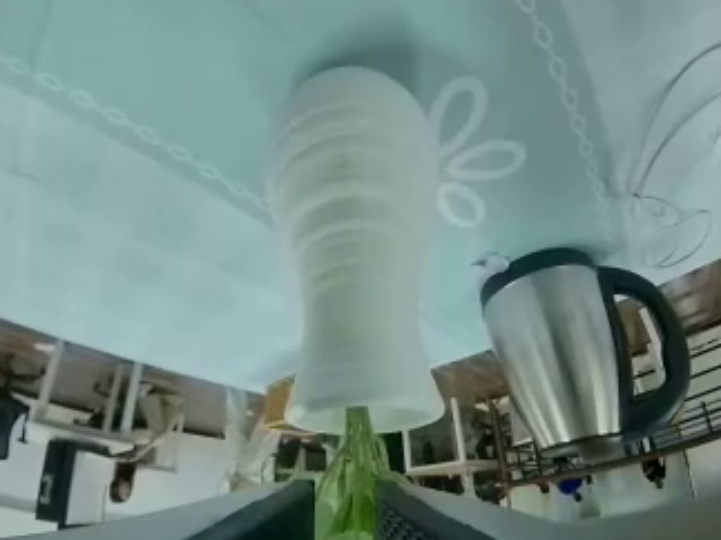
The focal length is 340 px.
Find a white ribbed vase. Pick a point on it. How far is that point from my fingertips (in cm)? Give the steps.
Where the fingertips would meet: at (320, 479), depth ≈ 10.7 cm
White ribbed vase: at (358, 246), depth ≈ 13.0 cm
Forward = object depth - fingertip depth = 13.0 - 10.7 = 2.3 cm
Right of the fingertips ≈ 1.3 cm
Down from the fingertips ≈ -8.2 cm
Distance = √(forward² + right² + down²) = √(2.3² + 1.3² + (-8.2)²) = 8.6 cm
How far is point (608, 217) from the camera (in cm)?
28.0
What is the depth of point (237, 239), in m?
0.32
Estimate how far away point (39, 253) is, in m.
0.31
